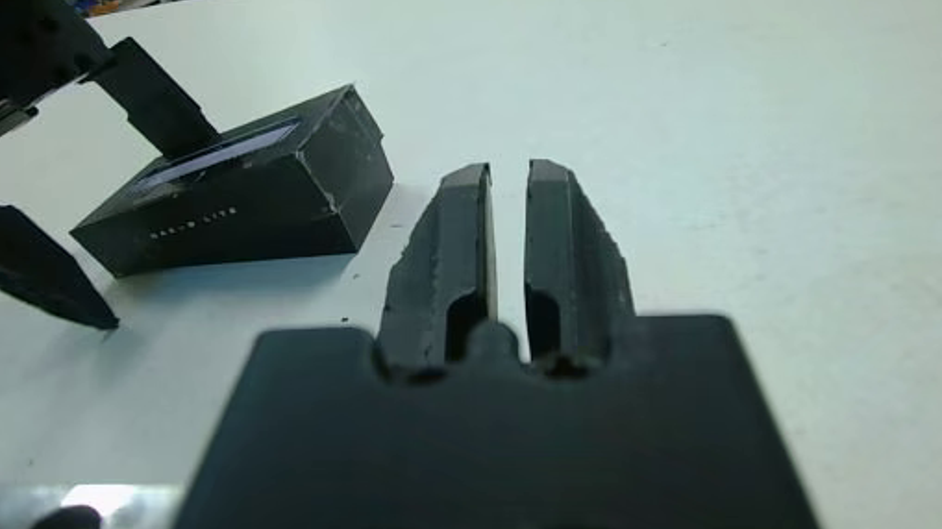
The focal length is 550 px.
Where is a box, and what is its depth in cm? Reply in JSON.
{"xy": [248, 219], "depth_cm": 21.3}
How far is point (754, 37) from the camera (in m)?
0.304
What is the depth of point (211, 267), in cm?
22.8
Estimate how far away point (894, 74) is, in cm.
24.4
